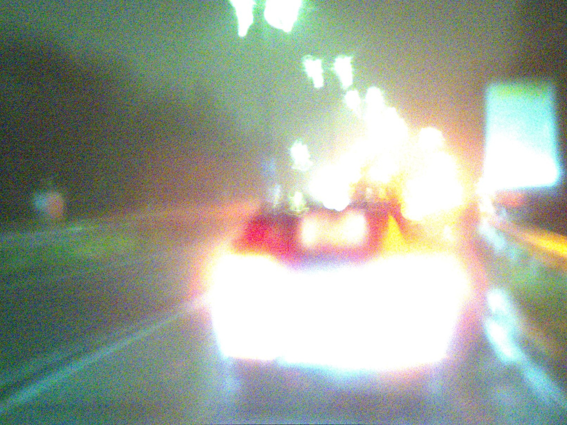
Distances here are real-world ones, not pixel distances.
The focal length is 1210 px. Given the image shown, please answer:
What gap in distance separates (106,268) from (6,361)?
596 inches

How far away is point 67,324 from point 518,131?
91.5 ft

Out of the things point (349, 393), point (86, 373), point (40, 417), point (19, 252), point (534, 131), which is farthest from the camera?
point (534, 131)

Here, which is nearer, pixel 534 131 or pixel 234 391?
pixel 234 391

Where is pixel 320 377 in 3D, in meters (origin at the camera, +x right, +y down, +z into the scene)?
(0.24, 1.07, 7.96)

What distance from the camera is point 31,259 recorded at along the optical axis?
82.3 ft

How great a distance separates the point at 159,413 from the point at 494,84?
107 ft

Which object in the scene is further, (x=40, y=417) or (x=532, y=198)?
(x=532, y=198)

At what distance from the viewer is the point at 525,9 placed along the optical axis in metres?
39.4

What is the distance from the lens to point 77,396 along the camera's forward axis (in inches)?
367

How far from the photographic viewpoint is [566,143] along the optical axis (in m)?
39.6

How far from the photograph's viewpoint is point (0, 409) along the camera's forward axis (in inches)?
345

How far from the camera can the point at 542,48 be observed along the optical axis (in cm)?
3950

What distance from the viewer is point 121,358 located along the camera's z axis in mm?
11384

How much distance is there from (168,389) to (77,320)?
5.26m

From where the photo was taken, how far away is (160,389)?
31.7ft

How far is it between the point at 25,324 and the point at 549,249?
28.0 metres

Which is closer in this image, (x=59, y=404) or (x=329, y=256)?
(x=329, y=256)

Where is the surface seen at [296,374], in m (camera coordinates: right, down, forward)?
(0.08, 1.07, 8.02)

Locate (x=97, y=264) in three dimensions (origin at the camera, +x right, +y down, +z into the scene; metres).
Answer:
(-4.00, 1.12, 26.21)

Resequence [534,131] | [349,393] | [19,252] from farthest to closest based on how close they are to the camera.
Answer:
[534,131] > [19,252] > [349,393]

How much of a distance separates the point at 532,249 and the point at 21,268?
21.0 meters

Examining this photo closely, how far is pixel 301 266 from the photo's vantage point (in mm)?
8079
